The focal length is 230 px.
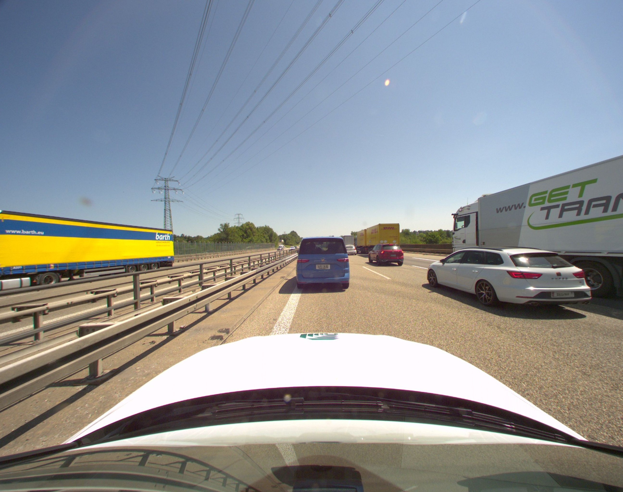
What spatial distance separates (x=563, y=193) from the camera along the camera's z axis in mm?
7163

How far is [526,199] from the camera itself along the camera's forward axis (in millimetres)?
8376

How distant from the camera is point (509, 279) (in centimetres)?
512

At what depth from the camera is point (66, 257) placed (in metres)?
14.1

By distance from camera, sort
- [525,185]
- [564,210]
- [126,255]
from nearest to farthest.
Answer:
[564,210]
[525,185]
[126,255]

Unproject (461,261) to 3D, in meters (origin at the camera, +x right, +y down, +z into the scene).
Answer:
(4.23, 0.48, 6.75)

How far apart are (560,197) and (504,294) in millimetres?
4721

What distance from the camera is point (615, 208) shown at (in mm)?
5838

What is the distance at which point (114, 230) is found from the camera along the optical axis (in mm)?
17604

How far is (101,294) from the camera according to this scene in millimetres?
5303

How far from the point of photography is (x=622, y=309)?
5.18 m

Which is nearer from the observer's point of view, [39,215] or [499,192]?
[499,192]

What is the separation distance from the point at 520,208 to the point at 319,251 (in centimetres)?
760

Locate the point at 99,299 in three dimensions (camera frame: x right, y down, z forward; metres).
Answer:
(-4.99, 1.26, 5.37)

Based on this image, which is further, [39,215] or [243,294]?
[39,215]

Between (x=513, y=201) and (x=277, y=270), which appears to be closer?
(x=513, y=201)

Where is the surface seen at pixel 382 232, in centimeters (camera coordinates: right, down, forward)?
(809, -141, 2845)

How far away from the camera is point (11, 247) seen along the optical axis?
38.3 feet

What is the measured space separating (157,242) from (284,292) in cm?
2050

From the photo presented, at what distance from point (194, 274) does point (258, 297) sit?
347 centimetres

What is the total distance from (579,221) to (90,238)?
80.4ft

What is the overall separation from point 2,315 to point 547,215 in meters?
13.3

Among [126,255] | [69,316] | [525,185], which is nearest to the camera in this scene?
[69,316]
